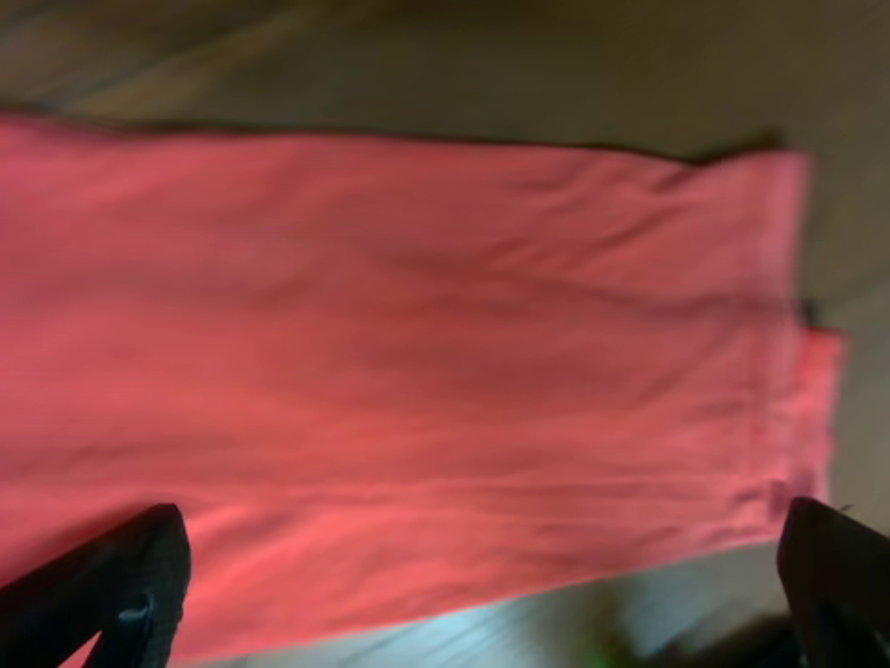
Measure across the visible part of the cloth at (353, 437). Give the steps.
True size ≈ 22.1 cm
Endpoints: (343, 631), (369, 138)
Size in pixels = √((369 − 343)² + (631 − 138)²) = 494 px
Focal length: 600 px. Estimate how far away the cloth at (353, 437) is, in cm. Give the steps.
Depth = focal length × true size ÷ size in pixels = 600 × 22.1 ÷ 494 = 26.8 cm
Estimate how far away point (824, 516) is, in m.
0.085
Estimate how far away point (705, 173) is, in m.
0.270
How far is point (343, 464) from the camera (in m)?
0.262
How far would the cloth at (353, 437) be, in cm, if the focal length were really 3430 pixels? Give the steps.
Depth = focal length × true size ÷ size in pixels = 3430 × 22.1 ÷ 494 = 153.4 cm
